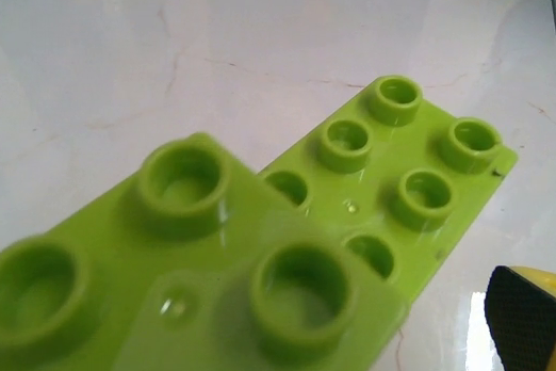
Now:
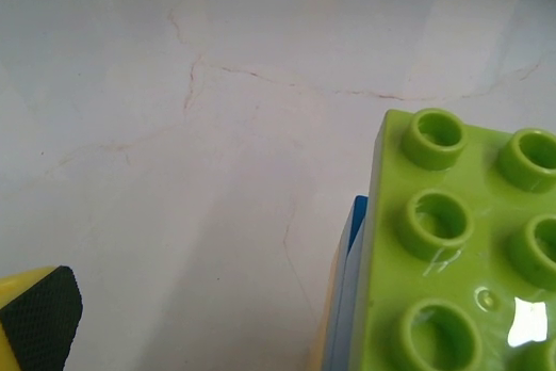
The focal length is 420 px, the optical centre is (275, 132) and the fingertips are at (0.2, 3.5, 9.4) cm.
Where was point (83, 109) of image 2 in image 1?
[74, 92]
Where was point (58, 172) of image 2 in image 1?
[46, 146]
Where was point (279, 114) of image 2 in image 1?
[252, 99]
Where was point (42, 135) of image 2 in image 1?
[34, 114]
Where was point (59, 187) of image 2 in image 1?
[46, 159]
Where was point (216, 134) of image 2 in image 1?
[193, 116]
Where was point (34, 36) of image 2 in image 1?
[34, 29]
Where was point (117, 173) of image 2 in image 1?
[100, 147]
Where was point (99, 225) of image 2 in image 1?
[81, 193]
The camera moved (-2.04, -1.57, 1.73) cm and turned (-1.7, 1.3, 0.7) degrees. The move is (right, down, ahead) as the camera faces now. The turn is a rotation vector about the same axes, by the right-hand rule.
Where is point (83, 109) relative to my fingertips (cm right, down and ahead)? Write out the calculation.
Match in image 1: (74, 92)
Lens distortion: small
With the camera's turn undone = (74, 92) rotated by (1.7, -1.3, -0.7) degrees = (61, 81)
Shift in y = 81 − 109 = -28 px
Pixels from centre = 81 − 132 = -51 px
Depth = (focal length × move down − pixels from centre × move ahead) / shift = (420 × (-1.57) − (-51) × 1.73) / (-28) = (-659.4 − (-88.23)) / (-28) = -571.17 / (-28) = 20.4 cm
Right of the camera = (x − centre x) × depth / focal length = (83 − 275) × 20.4 / 420 = -9.3 cm
Down from the camera = (y − centre y) × depth / focal length = (109 − 132) × 20.4 / 420 = -1.1 cm
Offset = (right, down, depth) − fingertips = (-9.3, -1.1, 20.4) − (0.2, 3.5, 9.4) = (-9.5, -4.6, 11.0) cm
Between the fingers? no
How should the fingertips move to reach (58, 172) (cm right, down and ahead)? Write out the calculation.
Match in image 1: (46, 146)
Lens distortion: small
With the camera's turn undone = (46, 146) rotated by (1.7, -1.3, -0.7) degrees = (34, 137)
Shift in y = 137 − 172 = -35 px
Pixels from centre = 137 − 132 = 5 px
Depth = (focal length × move down − pixels from centre × move ahead) / shift = (420 × (-1.57) − 5 × 1.73) / (-35) = (-659.4 − 8.65) / (-35) = -668.05 / (-35) = 19.1 cm
Right of the camera = (x − centre x) × depth / focal length = (58 − 275) × 19.1 / 420 = -9.9 cm
Down from the camera = (y − centre y) × depth / focal length = (172 − 132) × 19.1 / 420 = 1.8 cm
Offset = (right, down, depth) − fingertips = (-9.9, 1.8, 19.1) − (0.2, 3.5, 9.4) = (-10.1, -1.7, 9.7) cm
Between the fingers? no
